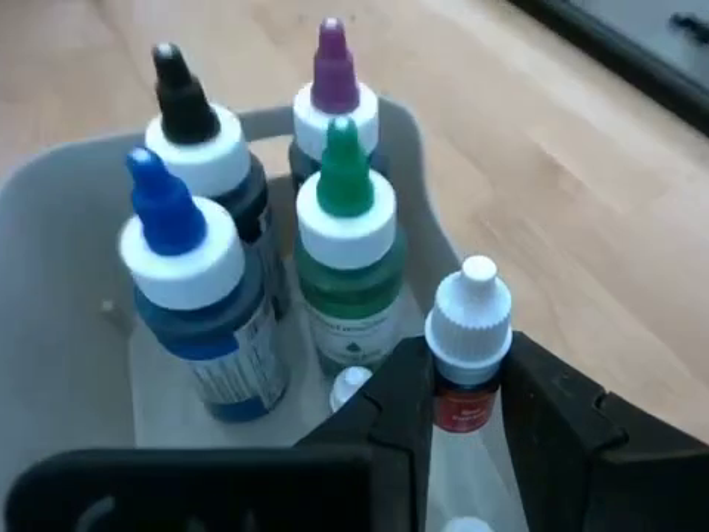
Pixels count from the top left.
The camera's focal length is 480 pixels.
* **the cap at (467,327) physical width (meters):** 0.016
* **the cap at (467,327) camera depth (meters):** 0.087
